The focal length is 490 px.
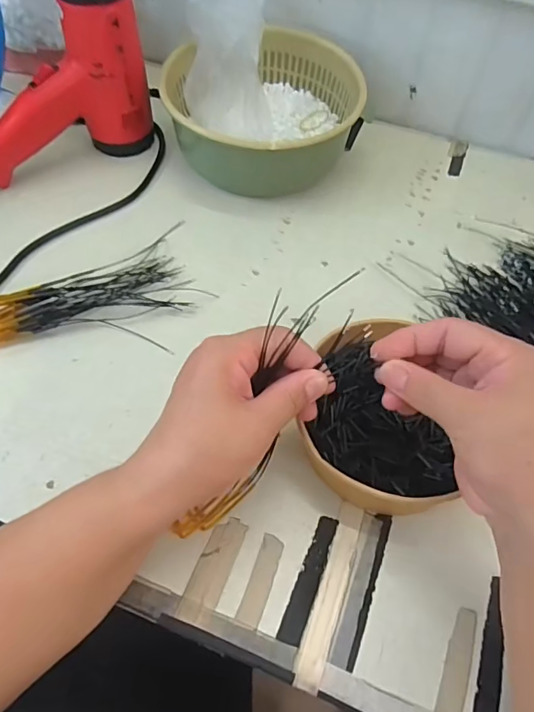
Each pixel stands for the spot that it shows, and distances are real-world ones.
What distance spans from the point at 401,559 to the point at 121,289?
314 mm

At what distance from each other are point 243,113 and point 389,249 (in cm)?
20.2

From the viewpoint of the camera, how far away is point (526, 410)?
0.24 meters

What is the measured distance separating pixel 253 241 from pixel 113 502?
1.008ft

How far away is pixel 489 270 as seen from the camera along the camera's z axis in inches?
18.48

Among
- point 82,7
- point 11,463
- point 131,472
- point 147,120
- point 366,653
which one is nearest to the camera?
point 131,472

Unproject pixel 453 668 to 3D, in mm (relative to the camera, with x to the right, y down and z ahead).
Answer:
(113, 189, 297)

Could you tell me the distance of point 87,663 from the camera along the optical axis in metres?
0.44

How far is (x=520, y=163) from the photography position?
584mm

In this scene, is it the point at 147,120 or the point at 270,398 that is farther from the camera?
the point at 147,120

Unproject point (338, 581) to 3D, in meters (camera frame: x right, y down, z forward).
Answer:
(0.046, 0.147, 0.319)

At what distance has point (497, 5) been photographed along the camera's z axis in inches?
19.05

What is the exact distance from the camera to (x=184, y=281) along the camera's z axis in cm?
45.3

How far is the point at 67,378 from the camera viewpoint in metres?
0.39

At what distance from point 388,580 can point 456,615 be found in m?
0.05

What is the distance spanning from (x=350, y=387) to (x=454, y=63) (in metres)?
0.41

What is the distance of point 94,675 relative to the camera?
0.44 meters

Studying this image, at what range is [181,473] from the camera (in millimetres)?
251

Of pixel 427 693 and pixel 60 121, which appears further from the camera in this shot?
pixel 60 121

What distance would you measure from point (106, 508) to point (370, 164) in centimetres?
47.5

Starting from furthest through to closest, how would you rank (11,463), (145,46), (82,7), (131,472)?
(145,46) > (82,7) > (11,463) > (131,472)

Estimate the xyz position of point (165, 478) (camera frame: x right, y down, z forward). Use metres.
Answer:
(-0.052, 0.063, 0.252)

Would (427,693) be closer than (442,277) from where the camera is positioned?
Yes
